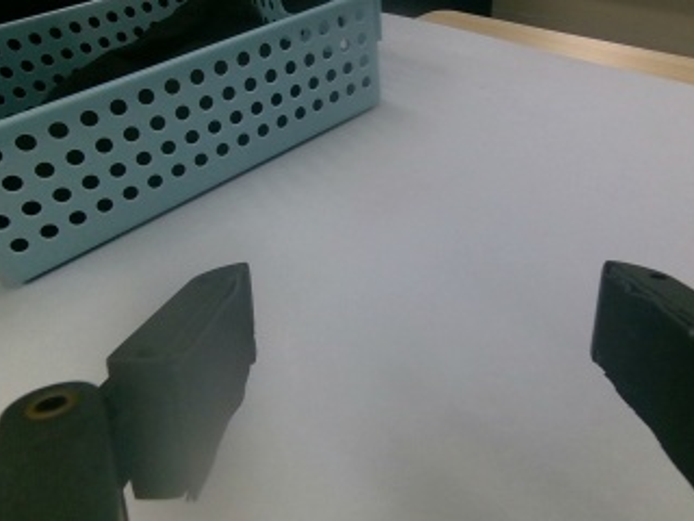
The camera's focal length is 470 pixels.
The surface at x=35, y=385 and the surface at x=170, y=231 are 0.11 metres apart.
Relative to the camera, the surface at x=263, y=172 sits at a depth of 0.32 metres.
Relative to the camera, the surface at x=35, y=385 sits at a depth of 0.22 metres.
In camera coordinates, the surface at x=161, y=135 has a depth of 0.27 metres.
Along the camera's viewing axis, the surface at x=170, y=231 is 0.29 metres out.
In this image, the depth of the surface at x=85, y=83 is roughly 0.37 metres.
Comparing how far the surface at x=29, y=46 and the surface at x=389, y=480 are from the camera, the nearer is the surface at x=389, y=480.
